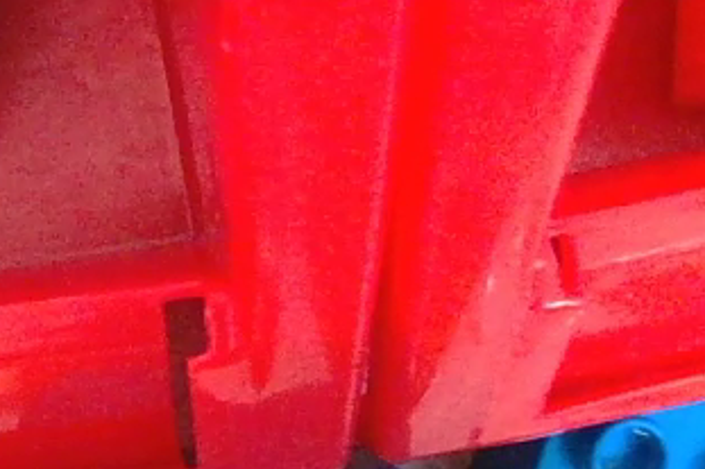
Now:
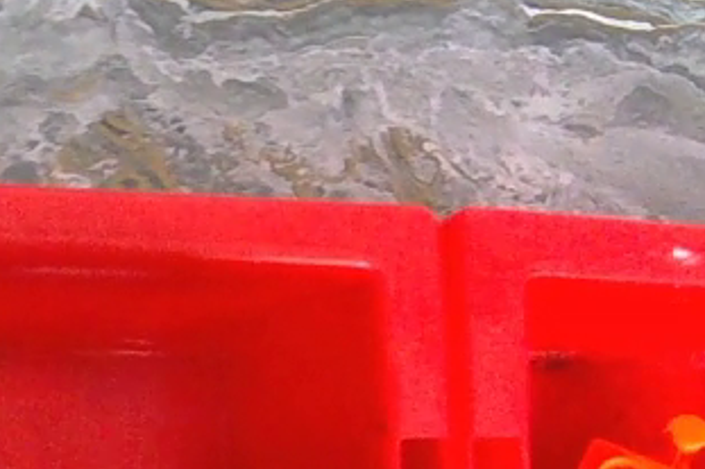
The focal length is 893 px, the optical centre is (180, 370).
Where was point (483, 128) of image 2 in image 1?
out of view
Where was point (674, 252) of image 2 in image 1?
out of view
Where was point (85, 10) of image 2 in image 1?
out of view
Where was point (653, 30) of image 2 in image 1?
out of view
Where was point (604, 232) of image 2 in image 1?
out of view
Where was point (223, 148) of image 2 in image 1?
out of view
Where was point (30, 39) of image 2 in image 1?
out of view
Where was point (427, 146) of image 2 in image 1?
out of view
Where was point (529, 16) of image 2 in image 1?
out of view
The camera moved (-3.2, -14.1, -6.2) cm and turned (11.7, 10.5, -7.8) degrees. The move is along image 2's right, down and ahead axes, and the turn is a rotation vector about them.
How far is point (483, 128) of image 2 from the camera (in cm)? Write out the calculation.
Same point in image 1: out of view, so can't triangulate
Depth by eye ≈ 21.1 cm
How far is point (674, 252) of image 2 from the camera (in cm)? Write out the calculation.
Same point in image 1: out of view, so can't triangulate
Depth by eye ≈ 13.2 cm
